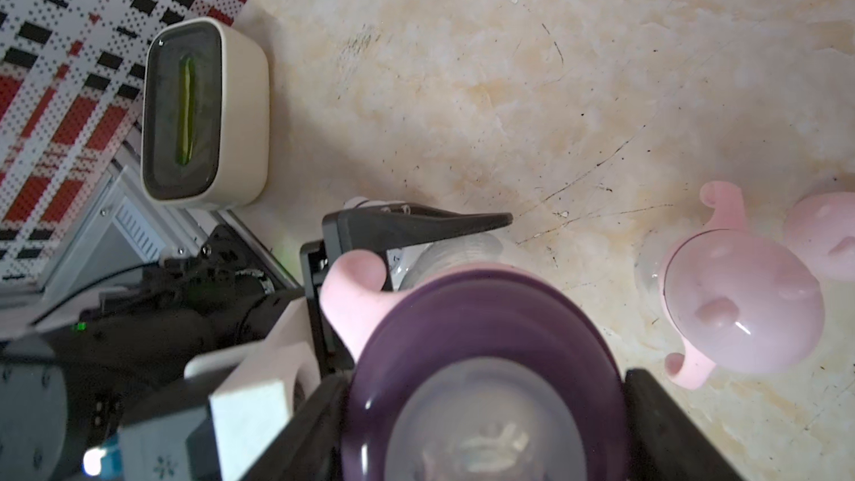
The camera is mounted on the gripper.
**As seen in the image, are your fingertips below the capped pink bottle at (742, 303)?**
yes

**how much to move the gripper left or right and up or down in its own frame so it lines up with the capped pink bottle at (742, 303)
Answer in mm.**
right by 118 millimetres; down by 34 millimetres

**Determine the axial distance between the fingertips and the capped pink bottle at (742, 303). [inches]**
3 inches

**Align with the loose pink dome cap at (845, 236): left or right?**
right

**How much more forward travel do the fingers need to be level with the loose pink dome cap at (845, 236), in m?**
0.18 metres

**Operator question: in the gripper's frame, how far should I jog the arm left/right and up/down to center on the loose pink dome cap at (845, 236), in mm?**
right by 265 millimetres; down by 66 millimetres

